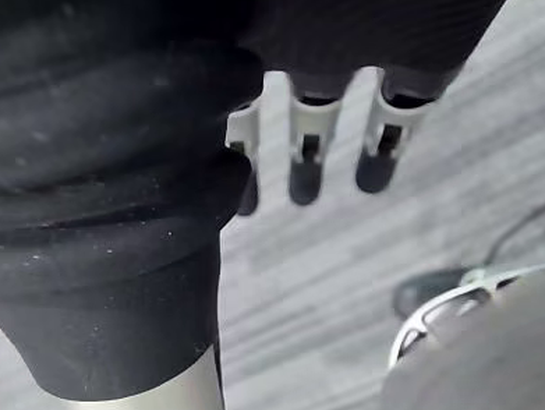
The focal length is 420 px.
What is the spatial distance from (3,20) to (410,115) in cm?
12.0

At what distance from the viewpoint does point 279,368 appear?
559mm

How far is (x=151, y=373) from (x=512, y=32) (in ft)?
2.156

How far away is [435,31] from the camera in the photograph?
3.56 inches

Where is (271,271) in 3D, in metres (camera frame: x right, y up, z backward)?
(-0.002, -0.095, -0.597)

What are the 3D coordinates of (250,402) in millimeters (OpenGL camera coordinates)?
(-31, -273, -560)

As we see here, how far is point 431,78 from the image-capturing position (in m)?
0.106

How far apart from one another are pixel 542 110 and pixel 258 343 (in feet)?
1.545

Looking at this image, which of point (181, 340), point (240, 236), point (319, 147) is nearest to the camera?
point (181, 340)

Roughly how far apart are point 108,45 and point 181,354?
0.049 meters

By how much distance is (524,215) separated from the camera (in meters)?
0.518

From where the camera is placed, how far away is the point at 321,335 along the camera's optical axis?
553 millimetres

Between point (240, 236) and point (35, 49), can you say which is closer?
point (35, 49)

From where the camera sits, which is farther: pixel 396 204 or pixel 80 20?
pixel 396 204

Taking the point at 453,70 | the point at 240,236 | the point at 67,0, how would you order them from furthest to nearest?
the point at 240,236
the point at 453,70
the point at 67,0

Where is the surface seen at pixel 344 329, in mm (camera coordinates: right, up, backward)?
(96, -165, -545)

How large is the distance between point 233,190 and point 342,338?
51.6cm

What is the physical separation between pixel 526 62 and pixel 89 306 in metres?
0.642

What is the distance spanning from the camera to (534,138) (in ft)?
1.767

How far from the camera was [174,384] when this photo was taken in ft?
0.234

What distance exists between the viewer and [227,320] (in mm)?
600

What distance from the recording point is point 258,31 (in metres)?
0.078

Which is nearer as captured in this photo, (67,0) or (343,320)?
(67,0)
